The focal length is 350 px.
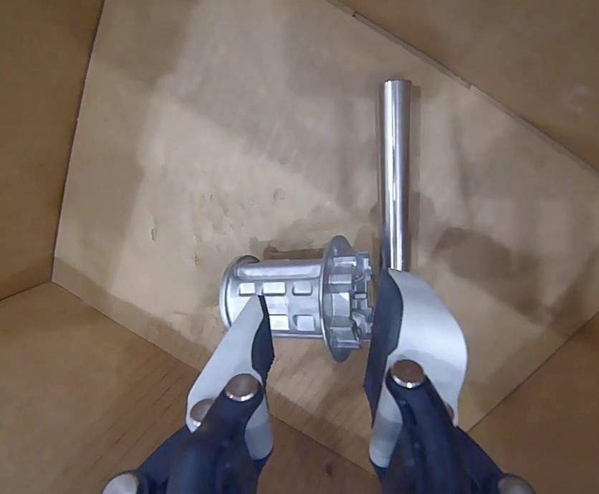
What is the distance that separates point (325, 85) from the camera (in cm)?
16.6

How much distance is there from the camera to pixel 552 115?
0.392 feet

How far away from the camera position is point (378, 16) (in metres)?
0.142

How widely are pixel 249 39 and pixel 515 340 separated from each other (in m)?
0.204

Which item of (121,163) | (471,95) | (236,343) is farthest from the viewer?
(121,163)

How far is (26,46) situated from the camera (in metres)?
0.166

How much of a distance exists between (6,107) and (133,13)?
0.246ft

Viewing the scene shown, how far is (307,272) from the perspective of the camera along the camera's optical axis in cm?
13.3

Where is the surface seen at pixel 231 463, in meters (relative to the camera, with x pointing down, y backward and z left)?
(0.047, -0.071, 0.015)

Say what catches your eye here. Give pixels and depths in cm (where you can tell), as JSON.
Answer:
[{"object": "polished steel rod", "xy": [395, 178], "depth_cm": 15.3}, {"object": "ribbed silver metal hub", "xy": [298, 307]}, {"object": "box floor", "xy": [231, 142], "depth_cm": 18.6}]

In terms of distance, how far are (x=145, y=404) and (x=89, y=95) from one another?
17.6cm

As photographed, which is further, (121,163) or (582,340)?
(121,163)

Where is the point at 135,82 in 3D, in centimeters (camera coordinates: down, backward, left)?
(-8.4, -19.3, 8.6)

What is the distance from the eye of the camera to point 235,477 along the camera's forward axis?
71 mm

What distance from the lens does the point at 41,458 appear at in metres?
0.157

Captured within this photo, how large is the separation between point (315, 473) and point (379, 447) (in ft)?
0.503

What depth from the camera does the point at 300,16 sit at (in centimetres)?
16.1

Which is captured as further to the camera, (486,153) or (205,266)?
(205,266)
